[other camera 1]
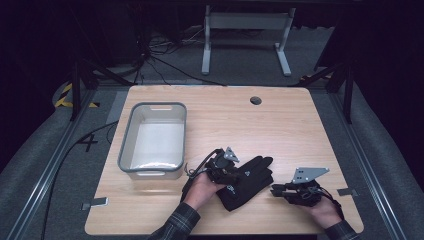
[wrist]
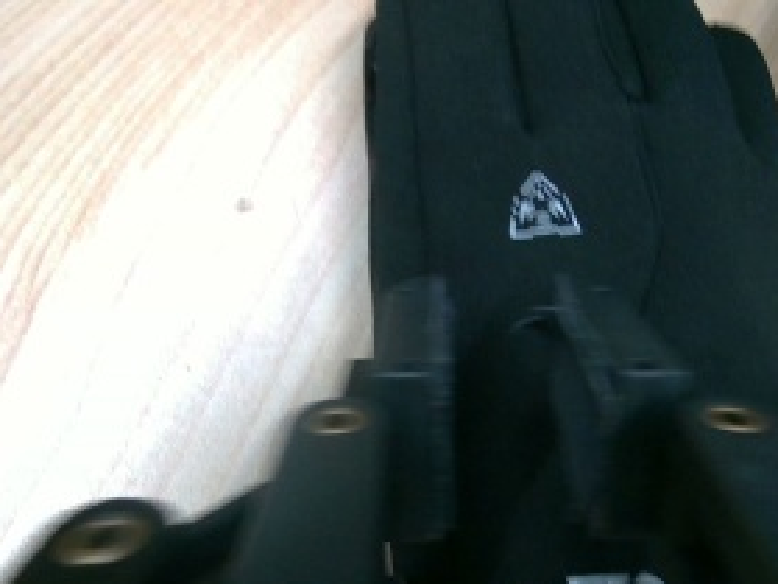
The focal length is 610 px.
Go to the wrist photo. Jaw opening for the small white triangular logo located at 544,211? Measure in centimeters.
1.3 cm.

